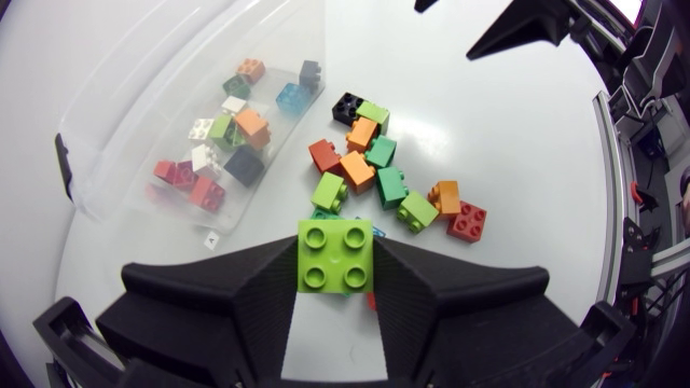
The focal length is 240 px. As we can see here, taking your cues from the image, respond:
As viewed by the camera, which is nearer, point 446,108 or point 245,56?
point 245,56

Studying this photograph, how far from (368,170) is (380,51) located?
0.218 meters

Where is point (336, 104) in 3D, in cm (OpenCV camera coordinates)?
(0.2, -8.2, 27.0)

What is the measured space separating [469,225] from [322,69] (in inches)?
9.40

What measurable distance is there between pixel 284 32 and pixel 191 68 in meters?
0.099

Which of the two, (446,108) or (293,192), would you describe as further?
(446,108)

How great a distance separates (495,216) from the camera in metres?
0.220

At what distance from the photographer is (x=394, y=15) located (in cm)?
37.4

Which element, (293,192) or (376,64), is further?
(376,64)

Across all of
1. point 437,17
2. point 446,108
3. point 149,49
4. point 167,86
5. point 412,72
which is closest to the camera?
point 167,86

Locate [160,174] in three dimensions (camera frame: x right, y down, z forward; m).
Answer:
(-0.106, -0.001, 0.122)

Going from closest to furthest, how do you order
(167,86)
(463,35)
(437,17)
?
(167,86), (463,35), (437,17)

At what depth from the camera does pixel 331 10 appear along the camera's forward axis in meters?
0.399

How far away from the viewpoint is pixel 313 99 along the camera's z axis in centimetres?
29.5

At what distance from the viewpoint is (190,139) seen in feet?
0.447

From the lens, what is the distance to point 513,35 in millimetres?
115

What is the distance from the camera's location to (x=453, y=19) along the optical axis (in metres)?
0.363

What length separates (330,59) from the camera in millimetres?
332

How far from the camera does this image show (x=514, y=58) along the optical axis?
1.028 feet

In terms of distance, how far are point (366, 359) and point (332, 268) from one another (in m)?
0.164

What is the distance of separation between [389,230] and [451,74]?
240 millimetres

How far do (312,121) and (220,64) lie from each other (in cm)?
17.5

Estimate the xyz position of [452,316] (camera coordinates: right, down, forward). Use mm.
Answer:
(22, 26, 37)
